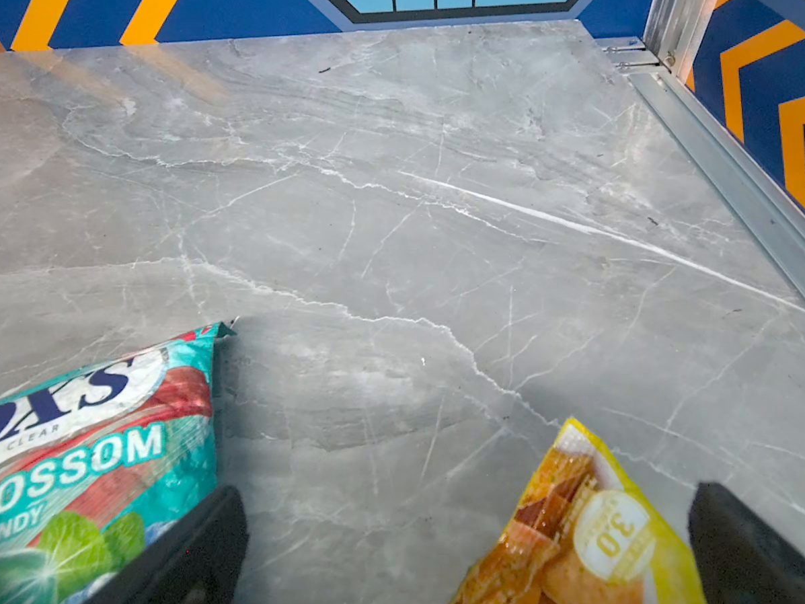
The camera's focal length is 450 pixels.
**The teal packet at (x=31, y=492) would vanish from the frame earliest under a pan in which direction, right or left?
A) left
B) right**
B) right

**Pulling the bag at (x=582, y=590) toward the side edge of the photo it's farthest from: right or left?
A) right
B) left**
B) left

